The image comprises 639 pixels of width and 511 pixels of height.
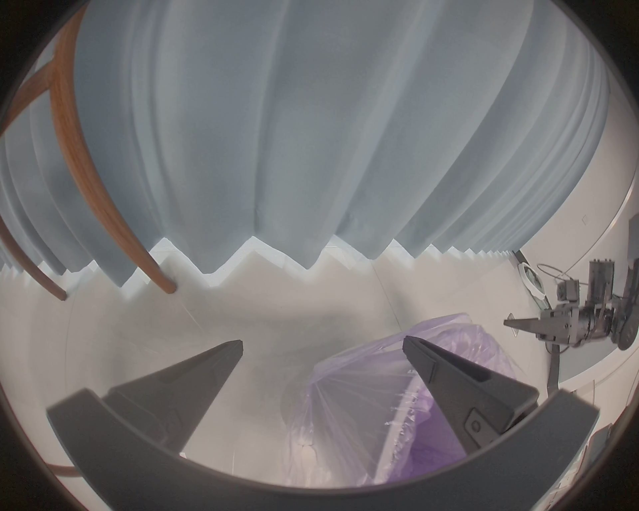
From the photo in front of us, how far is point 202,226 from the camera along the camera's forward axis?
230mm

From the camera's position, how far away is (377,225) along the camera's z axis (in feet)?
1.239

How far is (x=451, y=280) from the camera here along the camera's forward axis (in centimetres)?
56.1

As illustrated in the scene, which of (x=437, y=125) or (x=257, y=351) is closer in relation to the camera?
(x=437, y=125)

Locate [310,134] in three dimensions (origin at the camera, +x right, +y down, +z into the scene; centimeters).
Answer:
(-1.1, -15.6, 19.2)

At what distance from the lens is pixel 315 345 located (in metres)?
0.316

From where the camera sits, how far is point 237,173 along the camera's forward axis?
233 millimetres

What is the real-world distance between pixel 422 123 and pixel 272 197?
28.5cm

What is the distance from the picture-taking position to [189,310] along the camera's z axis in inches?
10.90

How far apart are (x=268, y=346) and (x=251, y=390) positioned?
0.084 m

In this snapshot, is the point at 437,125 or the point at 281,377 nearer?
the point at 437,125

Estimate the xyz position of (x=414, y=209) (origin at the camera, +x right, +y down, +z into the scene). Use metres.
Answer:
(0.195, -0.096, 0.318)

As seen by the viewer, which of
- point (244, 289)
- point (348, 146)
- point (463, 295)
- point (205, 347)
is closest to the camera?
point (348, 146)

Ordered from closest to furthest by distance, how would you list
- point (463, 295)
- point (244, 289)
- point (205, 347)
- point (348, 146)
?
point (348, 146) → point (205, 347) → point (244, 289) → point (463, 295)

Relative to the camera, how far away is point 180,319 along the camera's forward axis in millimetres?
261

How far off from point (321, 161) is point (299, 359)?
0.333 metres

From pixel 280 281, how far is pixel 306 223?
15.4 centimetres

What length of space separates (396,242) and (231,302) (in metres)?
0.536

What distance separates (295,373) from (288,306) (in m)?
0.133

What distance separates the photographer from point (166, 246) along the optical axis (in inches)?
12.92

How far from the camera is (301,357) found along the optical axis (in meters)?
0.295

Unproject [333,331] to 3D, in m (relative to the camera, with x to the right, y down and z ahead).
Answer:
(0.030, 0.160, 0.345)
